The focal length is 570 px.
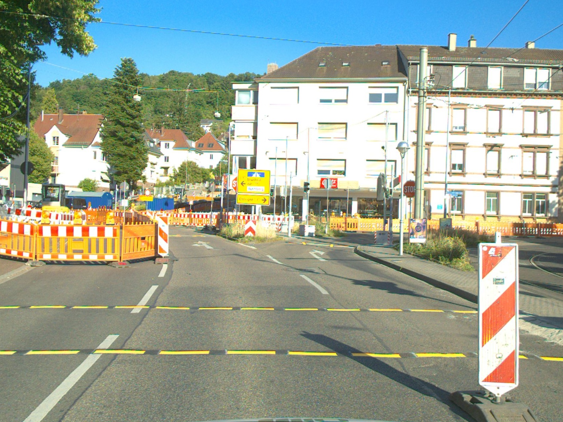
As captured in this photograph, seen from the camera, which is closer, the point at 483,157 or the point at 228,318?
the point at 228,318

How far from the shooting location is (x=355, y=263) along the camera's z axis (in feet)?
57.1

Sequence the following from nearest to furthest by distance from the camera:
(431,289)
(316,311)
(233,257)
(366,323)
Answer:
(366,323), (316,311), (431,289), (233,257)

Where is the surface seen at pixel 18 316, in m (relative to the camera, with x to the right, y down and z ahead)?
(-3.73, 1.43, 8.03)

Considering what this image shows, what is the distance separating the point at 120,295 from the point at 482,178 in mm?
42990

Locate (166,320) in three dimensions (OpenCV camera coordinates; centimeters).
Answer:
(-159, 144, 783)

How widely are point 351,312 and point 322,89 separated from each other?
4219 centimetres

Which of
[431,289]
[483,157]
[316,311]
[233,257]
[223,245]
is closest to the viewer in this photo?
[316,311]

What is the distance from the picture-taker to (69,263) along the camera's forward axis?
15.3 meters

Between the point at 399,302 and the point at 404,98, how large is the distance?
40.5 meters

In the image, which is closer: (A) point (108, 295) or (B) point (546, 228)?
(A) point (108, 295)

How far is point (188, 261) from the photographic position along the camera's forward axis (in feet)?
55.5

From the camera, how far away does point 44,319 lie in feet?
25.4

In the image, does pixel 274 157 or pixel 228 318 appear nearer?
pixel 228 318

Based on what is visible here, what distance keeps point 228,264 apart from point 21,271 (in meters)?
5.34

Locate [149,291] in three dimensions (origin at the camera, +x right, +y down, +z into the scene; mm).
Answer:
(-2430, 1398, 10406)

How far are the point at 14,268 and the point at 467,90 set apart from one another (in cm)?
4161

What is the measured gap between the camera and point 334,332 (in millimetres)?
7259

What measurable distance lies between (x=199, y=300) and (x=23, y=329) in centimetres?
307

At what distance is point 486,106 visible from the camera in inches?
1889

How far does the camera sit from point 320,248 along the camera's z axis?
76.3 ft

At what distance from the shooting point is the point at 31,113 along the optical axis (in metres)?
27.4

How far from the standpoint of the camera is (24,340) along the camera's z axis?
6606 millimetres
